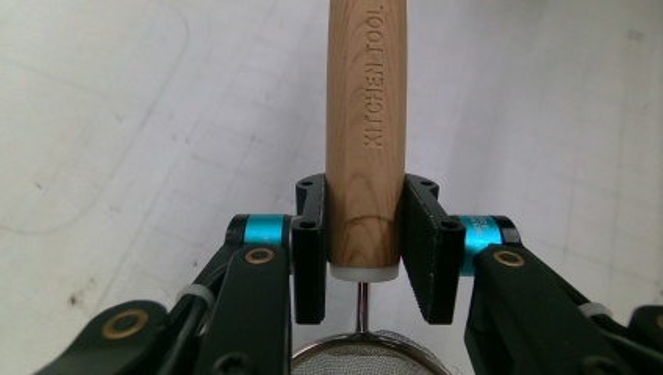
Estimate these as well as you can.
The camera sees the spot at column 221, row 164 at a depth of 0.170 metres.
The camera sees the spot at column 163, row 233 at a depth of 0.157 metres.
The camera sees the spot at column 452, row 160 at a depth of 0.180 metres.
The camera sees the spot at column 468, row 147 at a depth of 0.183 metres.
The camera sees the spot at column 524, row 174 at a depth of 0.181 metres.
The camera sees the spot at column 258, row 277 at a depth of 0.063 metres.
